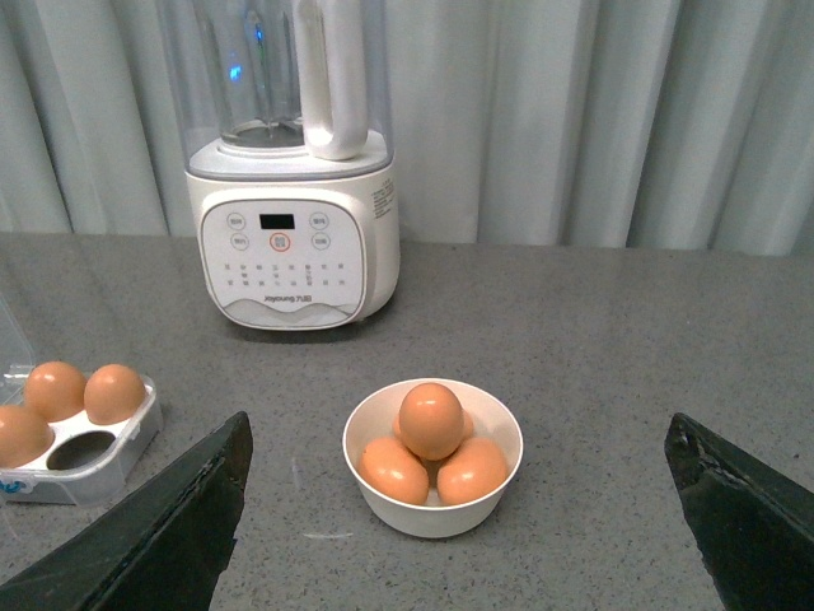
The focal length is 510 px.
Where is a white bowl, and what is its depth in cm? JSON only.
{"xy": [430, 521], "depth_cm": 30.3}
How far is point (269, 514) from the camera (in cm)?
34.0
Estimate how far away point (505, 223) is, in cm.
74.1
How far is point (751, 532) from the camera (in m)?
0.079
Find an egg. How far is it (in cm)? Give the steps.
Location: (55, 385)
Edges: (54, 362), (54, 421)
Apparent size = 421 − 362 = 59 px
Physical size ≈ 4.6 cm
Distance from the camera = focal length × physical size / apparent size = 510 × 4.6 / 59 = 39.8 cm
